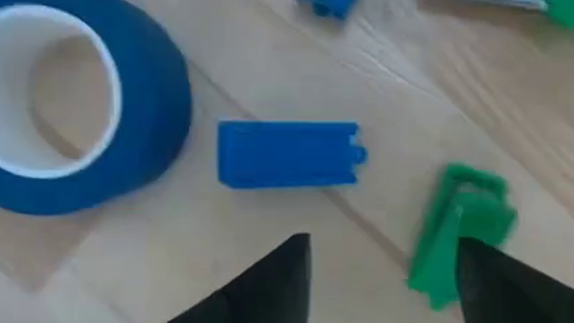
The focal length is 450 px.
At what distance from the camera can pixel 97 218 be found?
0.147 metres

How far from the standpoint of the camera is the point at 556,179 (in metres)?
0.127

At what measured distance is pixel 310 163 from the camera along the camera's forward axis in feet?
0.384

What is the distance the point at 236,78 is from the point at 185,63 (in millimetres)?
16

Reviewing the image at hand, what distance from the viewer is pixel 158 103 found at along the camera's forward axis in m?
0.119

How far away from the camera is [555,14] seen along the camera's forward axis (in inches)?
4.38

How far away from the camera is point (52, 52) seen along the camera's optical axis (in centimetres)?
14.4

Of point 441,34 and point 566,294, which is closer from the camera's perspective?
point 566,294

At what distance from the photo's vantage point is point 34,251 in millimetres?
150

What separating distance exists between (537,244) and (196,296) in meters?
0.109

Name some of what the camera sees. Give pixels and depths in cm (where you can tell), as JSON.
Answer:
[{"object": "tape roll", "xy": [43, 86], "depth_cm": 14.5}, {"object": "blue clip", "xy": [289, 155], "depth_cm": 11.6}, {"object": "green clip", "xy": [459, 233]}]

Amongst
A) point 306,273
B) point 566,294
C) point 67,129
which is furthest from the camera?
point 67,129

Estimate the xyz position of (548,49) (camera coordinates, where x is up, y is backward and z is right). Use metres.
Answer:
(0.033, -0.124, 0.077)

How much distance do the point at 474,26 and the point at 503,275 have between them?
80 millimetres

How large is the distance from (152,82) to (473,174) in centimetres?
9.3

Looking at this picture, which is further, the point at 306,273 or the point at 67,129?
the point at 67,129

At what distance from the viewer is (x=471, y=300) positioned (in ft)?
0.297

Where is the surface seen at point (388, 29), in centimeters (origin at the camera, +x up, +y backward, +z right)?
(3.9, -13.0, 3.0)
